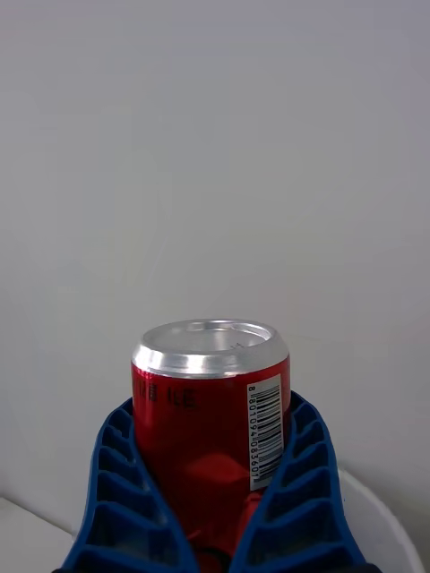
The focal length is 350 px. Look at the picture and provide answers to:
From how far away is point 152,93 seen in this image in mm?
276

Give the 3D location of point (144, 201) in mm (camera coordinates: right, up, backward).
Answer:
(-59, 73, -301)

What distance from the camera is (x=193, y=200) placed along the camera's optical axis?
281 millimetres

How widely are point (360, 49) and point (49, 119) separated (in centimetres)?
26.7

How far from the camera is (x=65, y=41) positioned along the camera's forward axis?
29.7 cm

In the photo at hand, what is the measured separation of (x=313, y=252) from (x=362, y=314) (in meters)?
0.054

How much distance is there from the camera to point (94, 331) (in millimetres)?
364

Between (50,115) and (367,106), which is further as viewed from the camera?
(50,115)

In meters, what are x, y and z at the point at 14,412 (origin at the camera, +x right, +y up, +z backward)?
(-0.272, -0.171, -0.475)

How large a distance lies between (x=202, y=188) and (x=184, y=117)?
0.055m

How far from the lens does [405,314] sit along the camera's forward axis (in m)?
0.226

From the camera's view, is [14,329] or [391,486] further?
[14,329]

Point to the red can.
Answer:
(210,413)

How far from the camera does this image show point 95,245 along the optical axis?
1.105 ft

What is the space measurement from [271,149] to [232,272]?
9.5 cm

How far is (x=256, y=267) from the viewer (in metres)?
0.267

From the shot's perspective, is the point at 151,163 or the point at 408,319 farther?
the point at 151,163

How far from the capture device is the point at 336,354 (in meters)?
0.251
